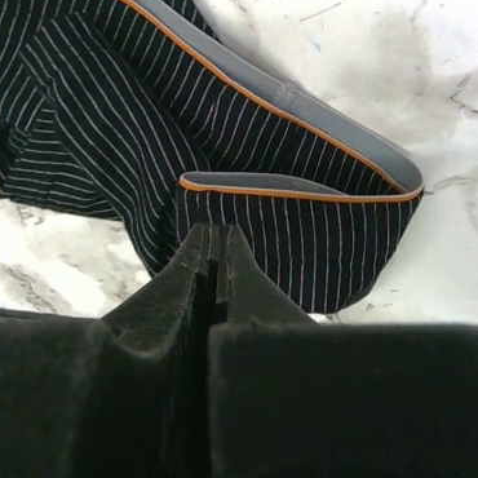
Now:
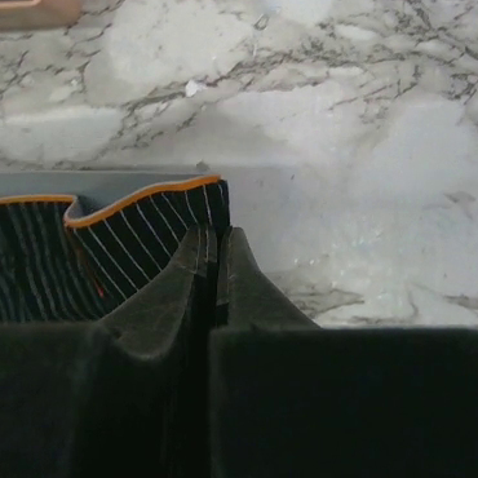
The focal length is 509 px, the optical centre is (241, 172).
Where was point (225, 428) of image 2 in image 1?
on the gripper
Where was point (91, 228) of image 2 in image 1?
moved
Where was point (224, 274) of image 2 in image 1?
on the gripper
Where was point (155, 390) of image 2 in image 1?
on the gripper
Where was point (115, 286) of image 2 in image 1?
moved
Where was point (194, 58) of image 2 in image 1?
out of view
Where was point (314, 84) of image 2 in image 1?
out of view
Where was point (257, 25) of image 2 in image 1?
out of view
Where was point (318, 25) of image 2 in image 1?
out of view
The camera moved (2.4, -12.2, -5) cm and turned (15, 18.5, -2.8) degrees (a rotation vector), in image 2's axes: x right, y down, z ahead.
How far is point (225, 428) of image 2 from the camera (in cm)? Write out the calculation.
In image 1: it moves with the camera, so can't triangulate
Depth ≈ 2.9 cm
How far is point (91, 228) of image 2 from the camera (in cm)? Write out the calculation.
In image 1: it moved, so can't triangulate
Depth ≈ 18.3 cm
